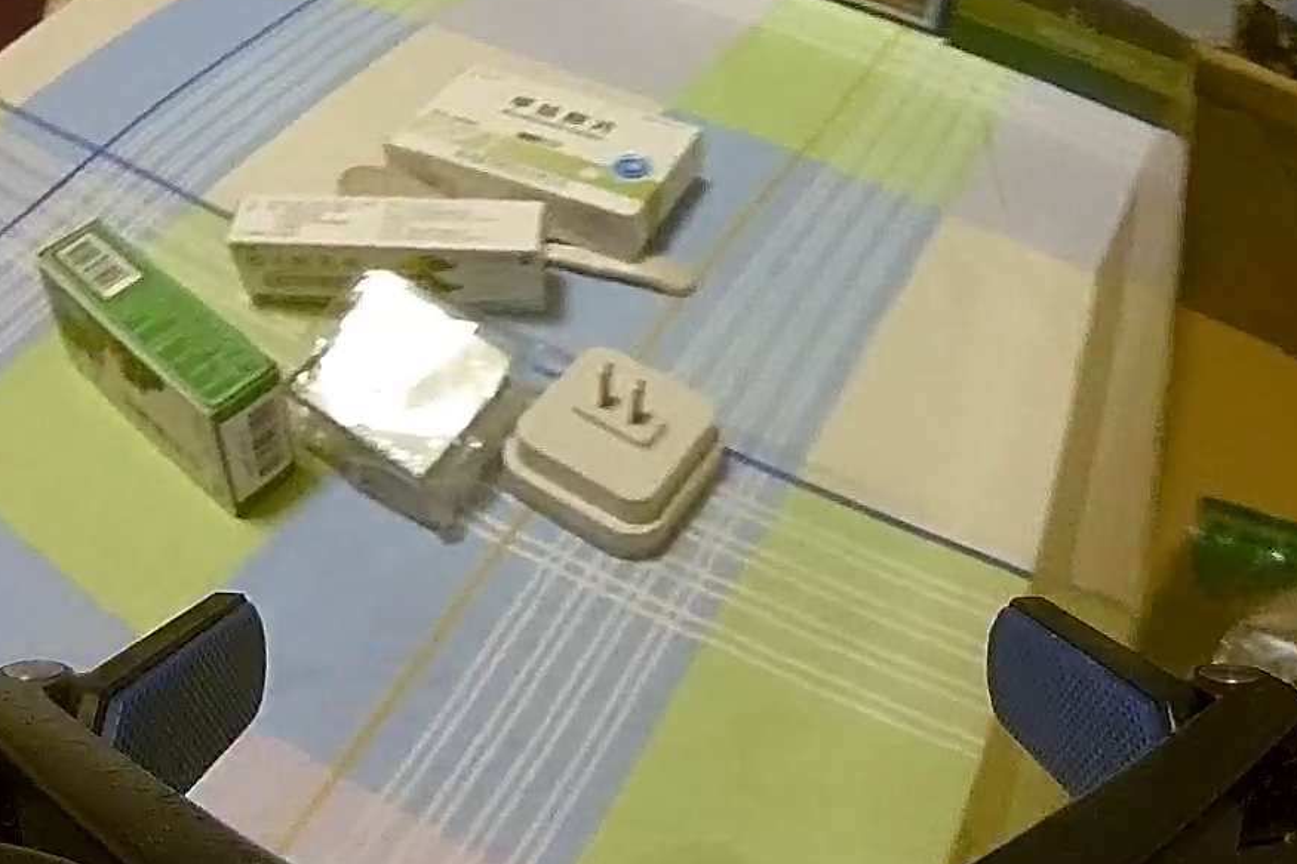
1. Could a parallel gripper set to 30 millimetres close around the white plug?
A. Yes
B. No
B. No
